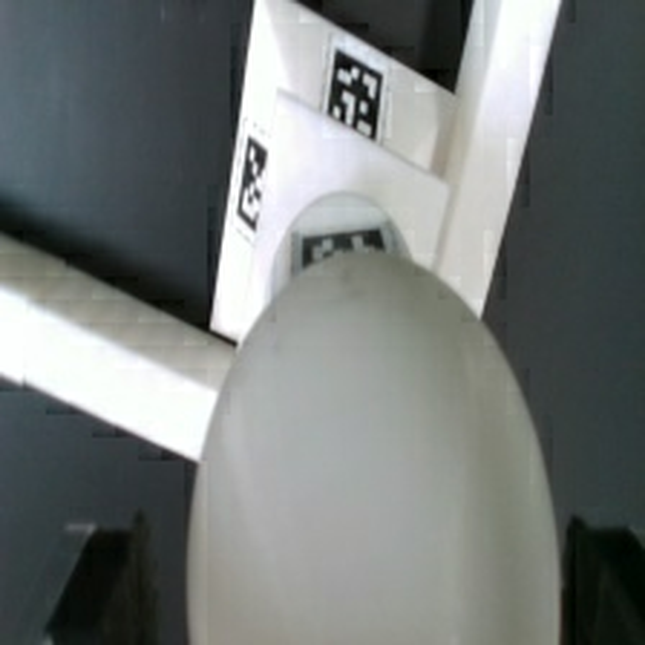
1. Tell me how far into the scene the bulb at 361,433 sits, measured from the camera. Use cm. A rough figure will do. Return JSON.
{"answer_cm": 6}
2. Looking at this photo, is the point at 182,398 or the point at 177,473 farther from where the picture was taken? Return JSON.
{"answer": "point at 177,473"}
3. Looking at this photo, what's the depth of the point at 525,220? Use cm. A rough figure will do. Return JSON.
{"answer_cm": 21}
